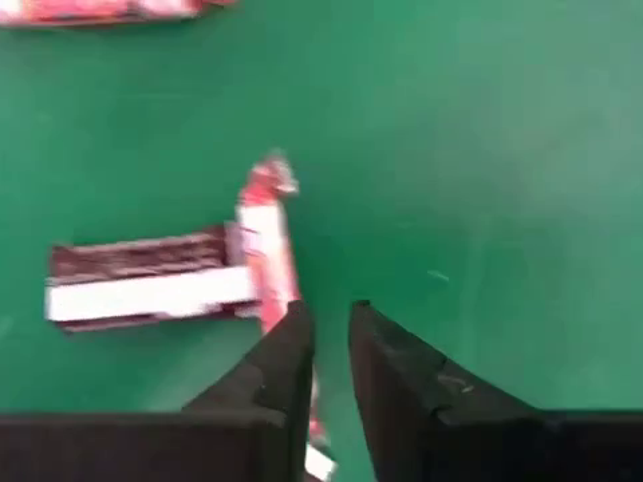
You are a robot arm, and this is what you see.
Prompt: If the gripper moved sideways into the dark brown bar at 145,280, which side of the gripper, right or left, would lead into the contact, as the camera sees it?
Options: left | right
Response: left

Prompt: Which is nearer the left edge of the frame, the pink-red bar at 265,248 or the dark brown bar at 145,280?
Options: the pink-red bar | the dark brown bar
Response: the dark brown bar

